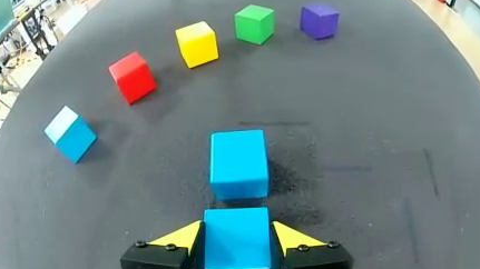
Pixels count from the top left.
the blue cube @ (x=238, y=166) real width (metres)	0.030
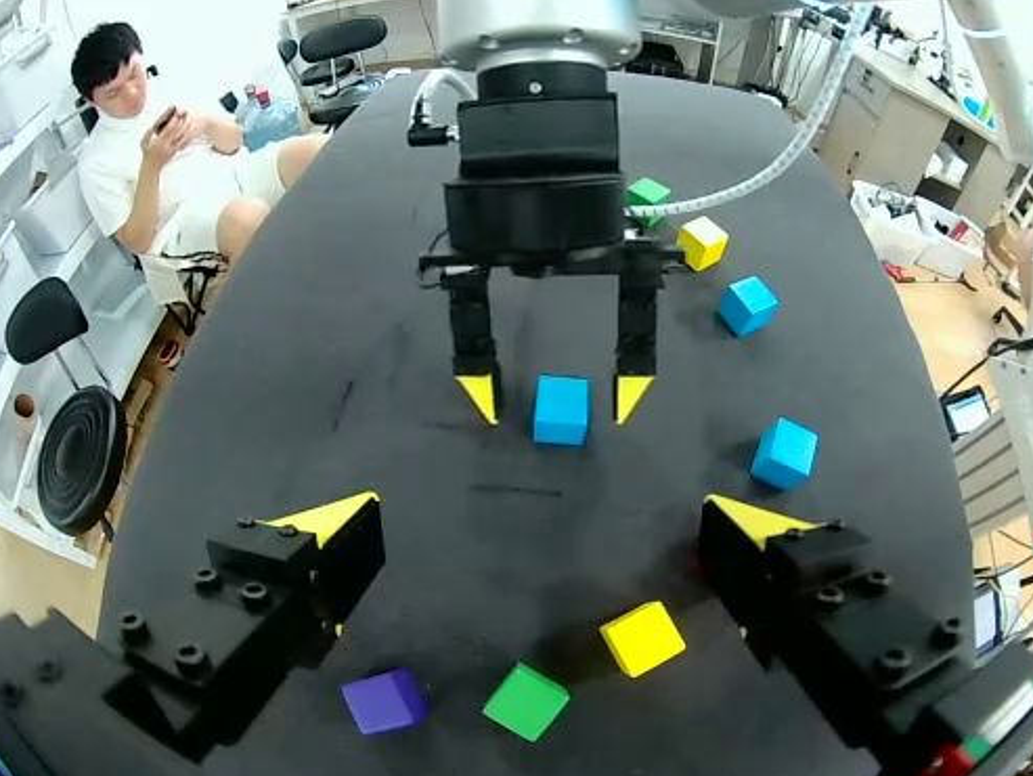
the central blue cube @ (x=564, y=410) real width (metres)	0.032
